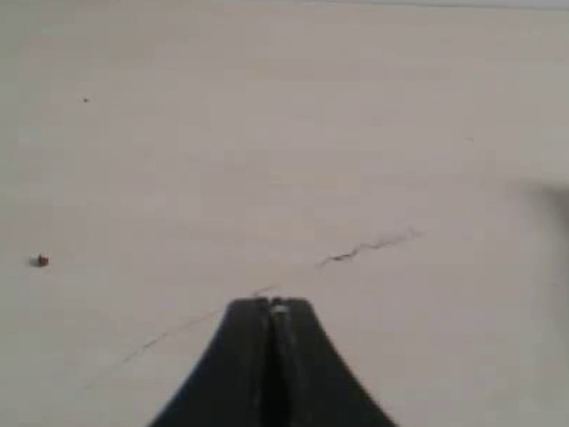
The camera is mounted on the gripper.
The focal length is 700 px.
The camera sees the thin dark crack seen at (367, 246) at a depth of thirty-nine centimetres.
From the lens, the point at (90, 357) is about thirty-three centimetres away.
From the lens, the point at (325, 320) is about thirty-five centimetres away.
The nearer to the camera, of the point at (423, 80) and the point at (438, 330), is the point at (438, 330).
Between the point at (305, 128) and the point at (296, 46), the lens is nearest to the point at (305, 128).
